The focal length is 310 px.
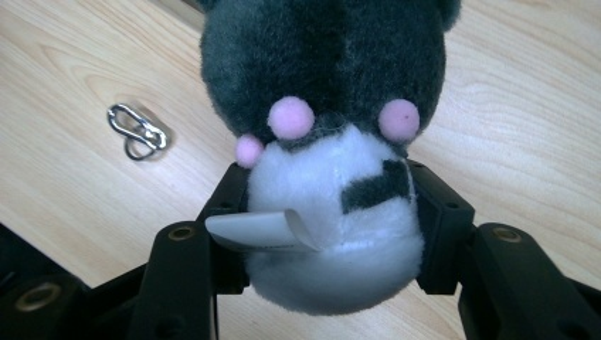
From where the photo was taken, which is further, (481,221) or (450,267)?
(481,221)

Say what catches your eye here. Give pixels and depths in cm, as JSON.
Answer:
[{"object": "plush toy", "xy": [329, 142], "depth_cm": 7.2}]

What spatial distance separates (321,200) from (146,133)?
0.685 feet

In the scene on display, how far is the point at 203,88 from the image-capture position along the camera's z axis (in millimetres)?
237

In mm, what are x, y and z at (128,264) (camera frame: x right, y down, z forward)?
(-135, 74, 240)

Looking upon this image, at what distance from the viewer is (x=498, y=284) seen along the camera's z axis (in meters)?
0.06

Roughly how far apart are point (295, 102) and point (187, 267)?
0.04 metres

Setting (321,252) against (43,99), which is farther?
(43,99)

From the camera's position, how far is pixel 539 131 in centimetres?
21.7

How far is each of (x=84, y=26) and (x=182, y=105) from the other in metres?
0.10

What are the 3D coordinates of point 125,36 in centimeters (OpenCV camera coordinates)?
(-13.8, -10.6, 24.3)

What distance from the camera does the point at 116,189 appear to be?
0.794ft

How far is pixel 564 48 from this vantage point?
216 mm

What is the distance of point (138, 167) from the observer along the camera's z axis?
0.24 m

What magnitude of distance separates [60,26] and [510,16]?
34.6cm

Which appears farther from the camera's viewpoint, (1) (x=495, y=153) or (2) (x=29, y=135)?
(2) (x=29, y=135)

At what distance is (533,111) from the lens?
0.712ft

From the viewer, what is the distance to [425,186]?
0.279 feet
